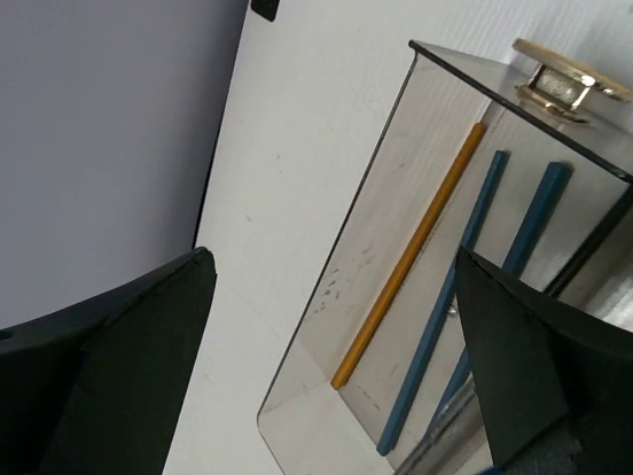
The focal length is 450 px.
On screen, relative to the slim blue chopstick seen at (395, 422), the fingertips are higher.
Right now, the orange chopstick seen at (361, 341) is 0.133 m from the gripper tips.
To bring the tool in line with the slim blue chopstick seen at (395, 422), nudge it right.
